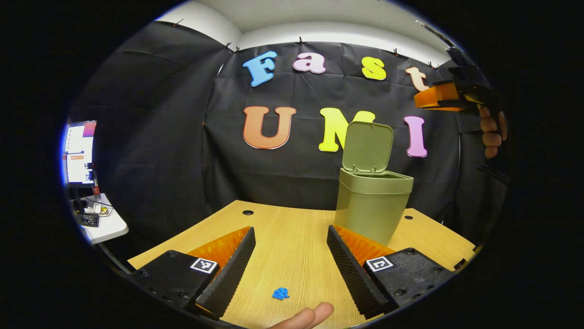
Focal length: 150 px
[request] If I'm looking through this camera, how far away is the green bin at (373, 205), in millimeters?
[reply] Roughly 296 millimeters
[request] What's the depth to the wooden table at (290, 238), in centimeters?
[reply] Roughly 42.5 centimeters
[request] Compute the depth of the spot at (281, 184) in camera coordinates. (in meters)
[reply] Roughly 0.754 meters
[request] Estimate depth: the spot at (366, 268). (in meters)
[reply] Roughly 0.061 meters
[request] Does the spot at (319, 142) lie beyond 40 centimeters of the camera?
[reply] Yep
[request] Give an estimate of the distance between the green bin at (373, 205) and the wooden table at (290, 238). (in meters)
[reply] Roughly 0.282 meters
